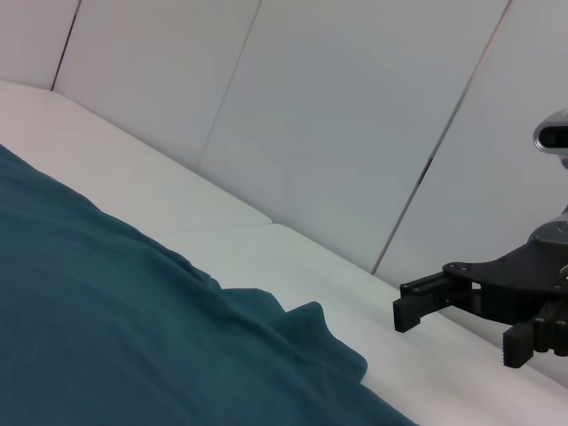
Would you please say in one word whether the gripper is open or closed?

Open

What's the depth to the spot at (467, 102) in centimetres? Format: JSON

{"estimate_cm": 81.0}

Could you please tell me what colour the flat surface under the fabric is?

The flat surface is white.

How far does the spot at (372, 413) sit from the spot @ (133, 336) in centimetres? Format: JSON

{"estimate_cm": 19.7}

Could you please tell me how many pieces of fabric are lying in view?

One piece of fabric

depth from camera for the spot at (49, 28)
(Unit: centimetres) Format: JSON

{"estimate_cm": 107.3}

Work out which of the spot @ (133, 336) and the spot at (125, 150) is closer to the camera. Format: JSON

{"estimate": "spot @ (133, 336)"}

